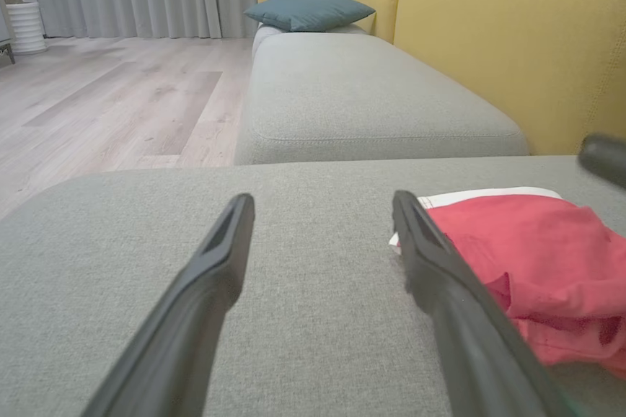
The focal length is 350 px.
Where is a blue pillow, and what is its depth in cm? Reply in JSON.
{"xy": [312, 11], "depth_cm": 160.5}
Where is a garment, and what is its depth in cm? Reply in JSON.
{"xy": [598, 299], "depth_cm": 16.8}
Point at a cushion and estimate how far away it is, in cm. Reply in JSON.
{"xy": [1, 345], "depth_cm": 21.9}
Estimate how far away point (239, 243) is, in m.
0.088
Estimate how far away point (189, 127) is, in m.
1.491
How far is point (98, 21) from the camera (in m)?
3.325
